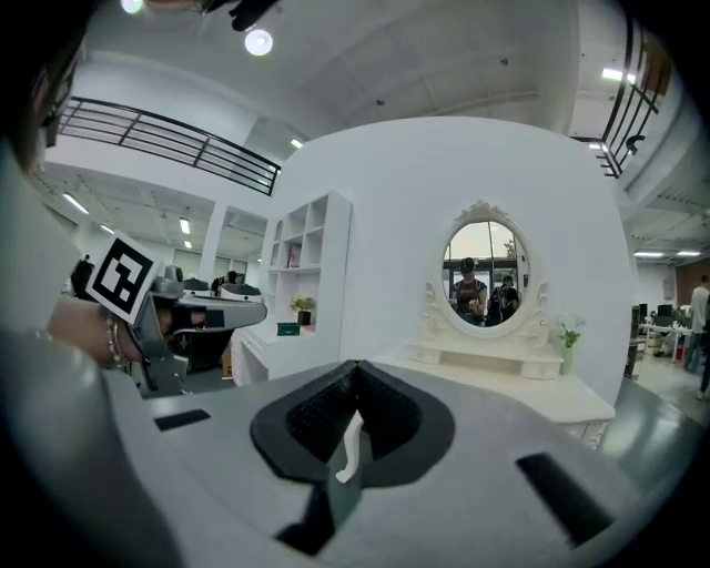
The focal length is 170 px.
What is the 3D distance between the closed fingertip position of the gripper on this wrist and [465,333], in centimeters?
86.1

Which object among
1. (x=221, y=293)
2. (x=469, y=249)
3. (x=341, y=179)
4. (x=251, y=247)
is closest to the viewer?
(x=469, y=249)

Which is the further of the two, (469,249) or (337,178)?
(337,178)

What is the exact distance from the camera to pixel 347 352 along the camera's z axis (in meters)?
1.222

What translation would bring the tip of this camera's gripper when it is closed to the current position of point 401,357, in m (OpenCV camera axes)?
(0.238, 0.361, 0.702)

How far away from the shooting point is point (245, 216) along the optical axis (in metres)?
2.891

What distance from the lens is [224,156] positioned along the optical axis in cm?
231.0

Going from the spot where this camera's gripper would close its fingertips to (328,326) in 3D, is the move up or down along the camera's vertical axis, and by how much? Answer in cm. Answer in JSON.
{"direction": "down", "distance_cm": 30.7}

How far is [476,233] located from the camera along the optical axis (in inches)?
31.05

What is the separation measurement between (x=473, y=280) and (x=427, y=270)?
0.867ft

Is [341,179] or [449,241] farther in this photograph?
[341,179]

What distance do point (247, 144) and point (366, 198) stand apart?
4507mm

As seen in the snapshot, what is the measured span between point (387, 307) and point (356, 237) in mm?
627

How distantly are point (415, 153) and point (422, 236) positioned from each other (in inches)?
28.51

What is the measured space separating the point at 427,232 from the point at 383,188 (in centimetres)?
56.5

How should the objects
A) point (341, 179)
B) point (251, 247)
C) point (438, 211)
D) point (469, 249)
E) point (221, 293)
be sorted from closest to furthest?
point (469, 249), point (438, 211), point (341, 179), point (221, 293), point (251, 247)

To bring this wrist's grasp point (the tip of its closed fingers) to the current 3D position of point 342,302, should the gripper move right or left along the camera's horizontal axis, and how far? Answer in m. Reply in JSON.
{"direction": "left", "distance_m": 0.111}

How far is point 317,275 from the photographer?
1.584 metres

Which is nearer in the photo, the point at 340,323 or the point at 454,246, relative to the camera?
the point at 454,246

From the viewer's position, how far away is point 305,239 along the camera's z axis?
4.543ft

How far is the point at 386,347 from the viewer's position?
1037mm

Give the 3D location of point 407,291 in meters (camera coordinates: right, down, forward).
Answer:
(0.317, 0.077, 1.013)

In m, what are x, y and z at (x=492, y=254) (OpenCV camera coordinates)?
(0.714, -0.129, 0.734)

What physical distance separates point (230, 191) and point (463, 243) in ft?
11.571

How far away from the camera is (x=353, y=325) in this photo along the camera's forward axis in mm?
1237

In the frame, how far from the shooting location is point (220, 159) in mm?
2248

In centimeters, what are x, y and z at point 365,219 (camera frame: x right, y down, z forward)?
(7.0, -48.9, 131.2)
